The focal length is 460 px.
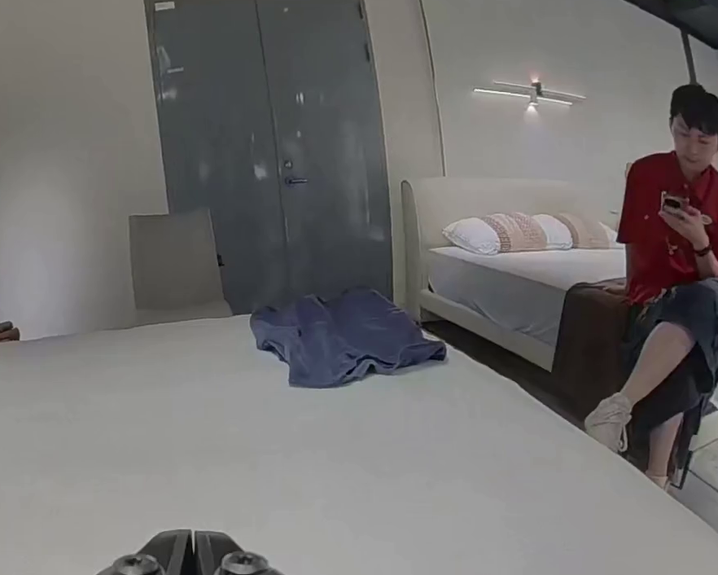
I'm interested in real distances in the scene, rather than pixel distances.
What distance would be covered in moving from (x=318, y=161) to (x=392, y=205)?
587 mm

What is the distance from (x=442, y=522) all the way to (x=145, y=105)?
111.65 inches

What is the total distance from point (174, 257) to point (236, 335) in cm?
91.8

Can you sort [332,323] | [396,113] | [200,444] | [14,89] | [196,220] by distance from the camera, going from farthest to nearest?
[396,113] → [14,89] → [196,220] → [332,323] → [200,444]

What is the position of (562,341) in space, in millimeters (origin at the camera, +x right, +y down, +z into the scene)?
(843, 189, 1814)

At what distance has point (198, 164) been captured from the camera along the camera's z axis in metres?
2.690

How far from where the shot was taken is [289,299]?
3042 millimetres

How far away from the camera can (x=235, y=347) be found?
100.7 cm

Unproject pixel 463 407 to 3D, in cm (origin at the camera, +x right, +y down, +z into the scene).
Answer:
(17.0, 17.9, 71.1)

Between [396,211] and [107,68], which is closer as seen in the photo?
[107,68]

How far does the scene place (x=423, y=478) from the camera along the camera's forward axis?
519mm

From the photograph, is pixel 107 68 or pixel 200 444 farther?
pixel 107 68

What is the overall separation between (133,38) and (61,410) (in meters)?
2.669

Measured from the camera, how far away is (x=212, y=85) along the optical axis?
265.8cm

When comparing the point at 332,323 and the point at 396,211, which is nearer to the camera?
the point at 332,323

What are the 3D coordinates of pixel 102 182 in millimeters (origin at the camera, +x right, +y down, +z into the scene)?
(-1509, -686, 2473)

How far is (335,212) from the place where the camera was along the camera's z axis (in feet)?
10.064

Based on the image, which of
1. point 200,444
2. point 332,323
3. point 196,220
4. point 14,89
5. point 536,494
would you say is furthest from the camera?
point 14,89

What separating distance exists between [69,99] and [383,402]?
2744 mm

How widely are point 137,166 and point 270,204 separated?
865mm

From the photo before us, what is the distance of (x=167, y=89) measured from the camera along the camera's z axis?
255.7 centimetres

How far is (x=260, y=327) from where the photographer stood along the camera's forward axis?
1100 mm

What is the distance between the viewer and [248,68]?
2.724 meters
